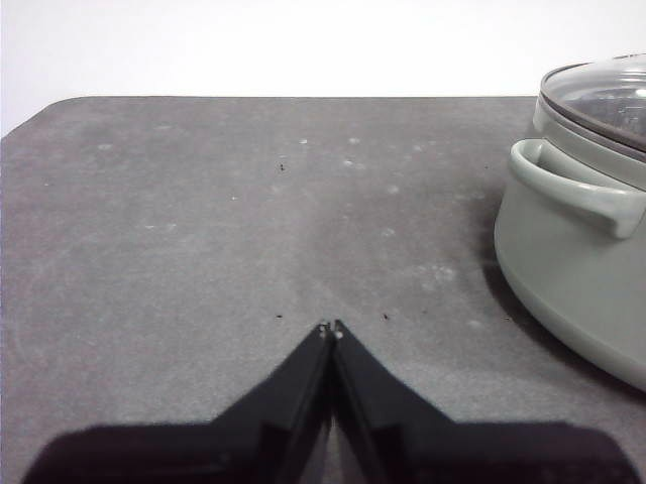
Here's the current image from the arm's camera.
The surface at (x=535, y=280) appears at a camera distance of 27.8 centimeters.
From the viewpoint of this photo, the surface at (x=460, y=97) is 76.1 centimeters away.
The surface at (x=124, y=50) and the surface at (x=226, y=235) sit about 47.0 centimeters from each other.
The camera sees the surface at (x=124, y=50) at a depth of 69.7 centimeters.
